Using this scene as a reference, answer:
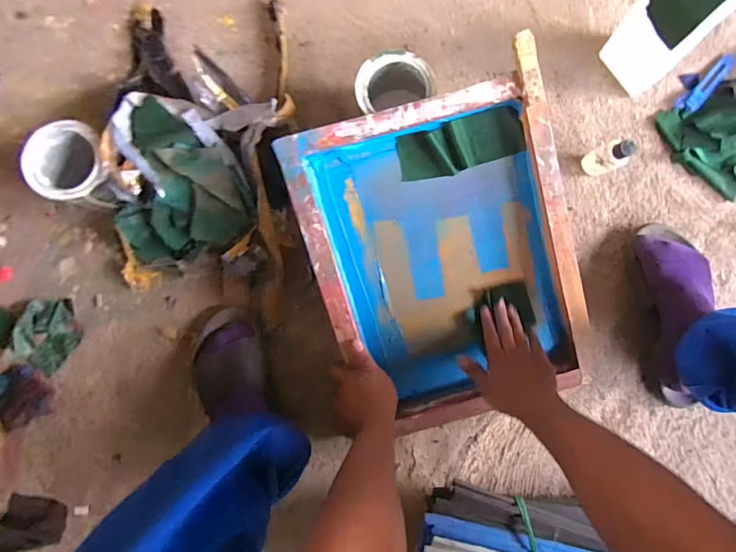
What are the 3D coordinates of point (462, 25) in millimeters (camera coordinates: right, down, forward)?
(159, -416, 739)

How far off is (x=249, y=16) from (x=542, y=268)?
62.6 centimetres

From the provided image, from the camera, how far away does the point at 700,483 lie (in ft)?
2.12

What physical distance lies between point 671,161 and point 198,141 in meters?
0.74

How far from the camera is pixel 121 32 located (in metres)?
0.80

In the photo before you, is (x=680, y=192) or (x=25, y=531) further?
(x=25, y=531)

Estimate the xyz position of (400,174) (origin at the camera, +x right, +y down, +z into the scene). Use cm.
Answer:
(4.7, -14.3, 63.5)

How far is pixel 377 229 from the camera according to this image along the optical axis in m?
0.66

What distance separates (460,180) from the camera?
0.63 m

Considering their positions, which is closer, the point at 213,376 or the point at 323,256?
the point at 323,256

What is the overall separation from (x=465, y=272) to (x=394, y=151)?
203 mm

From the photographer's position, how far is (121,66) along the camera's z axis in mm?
808

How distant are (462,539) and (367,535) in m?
0.26

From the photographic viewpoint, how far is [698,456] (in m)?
0.65

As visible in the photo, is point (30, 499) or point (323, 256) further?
point (30, 499)

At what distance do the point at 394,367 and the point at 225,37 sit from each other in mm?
604

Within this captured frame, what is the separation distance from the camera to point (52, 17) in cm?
80.4

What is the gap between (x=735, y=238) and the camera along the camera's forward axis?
26.40 inches

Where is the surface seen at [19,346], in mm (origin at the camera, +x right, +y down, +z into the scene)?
(-539, 109, 767)

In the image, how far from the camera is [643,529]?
0.34 m

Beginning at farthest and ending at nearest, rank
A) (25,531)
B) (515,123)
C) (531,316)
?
(25,531), (531,316), (515,123)

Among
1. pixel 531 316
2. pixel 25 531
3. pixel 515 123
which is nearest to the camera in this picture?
pixel 515 123

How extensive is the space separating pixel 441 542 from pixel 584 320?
35.3 centimetres
